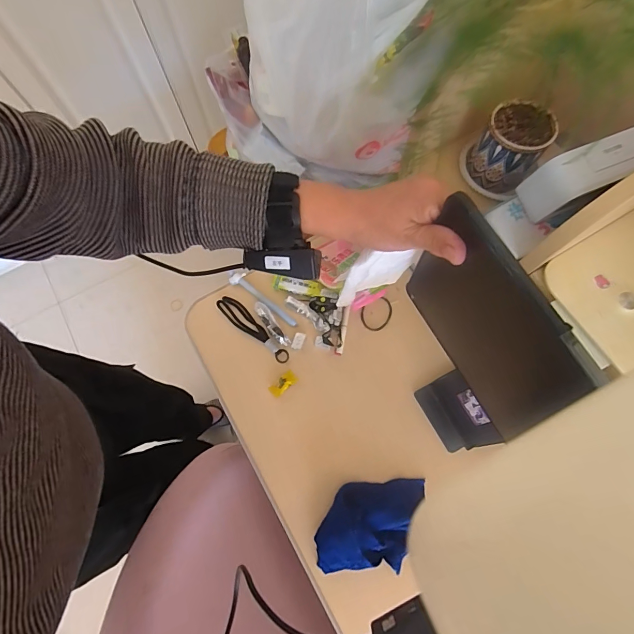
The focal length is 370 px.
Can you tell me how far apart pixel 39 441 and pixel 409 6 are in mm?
428

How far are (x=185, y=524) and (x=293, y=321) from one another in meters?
0.323

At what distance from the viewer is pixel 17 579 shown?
219mm

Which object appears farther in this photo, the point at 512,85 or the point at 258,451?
the point at 258,451

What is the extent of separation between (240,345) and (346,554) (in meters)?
0.333

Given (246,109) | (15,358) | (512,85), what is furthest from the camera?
(246,109)

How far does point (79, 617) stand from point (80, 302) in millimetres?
1037

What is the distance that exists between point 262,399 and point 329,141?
1.295 ft

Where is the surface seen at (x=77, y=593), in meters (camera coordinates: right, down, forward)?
(-0.767, 0.886, 1.182)

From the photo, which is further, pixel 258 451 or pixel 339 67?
pixel 258 451

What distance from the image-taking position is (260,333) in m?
0.605

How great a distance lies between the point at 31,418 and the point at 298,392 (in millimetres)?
386

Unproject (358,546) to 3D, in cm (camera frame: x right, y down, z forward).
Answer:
(5.2, 29.2, 46.8)

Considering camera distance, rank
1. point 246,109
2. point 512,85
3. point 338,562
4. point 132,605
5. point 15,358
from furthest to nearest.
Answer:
1. point 246,109
2. point 338,562
3. point 132,605
4. point 512,85
5. point 15,358

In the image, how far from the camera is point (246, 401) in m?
0.604

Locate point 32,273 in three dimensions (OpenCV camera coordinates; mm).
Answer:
(-1004, -152, 1300)

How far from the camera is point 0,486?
0.226 metres

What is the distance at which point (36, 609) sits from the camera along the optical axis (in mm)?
226

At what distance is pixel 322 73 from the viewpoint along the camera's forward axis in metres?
0.354

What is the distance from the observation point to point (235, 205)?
30.7 cm

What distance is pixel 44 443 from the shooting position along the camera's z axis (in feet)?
0.867

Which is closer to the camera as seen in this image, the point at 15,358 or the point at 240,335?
the point at 15,358

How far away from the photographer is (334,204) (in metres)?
0.310
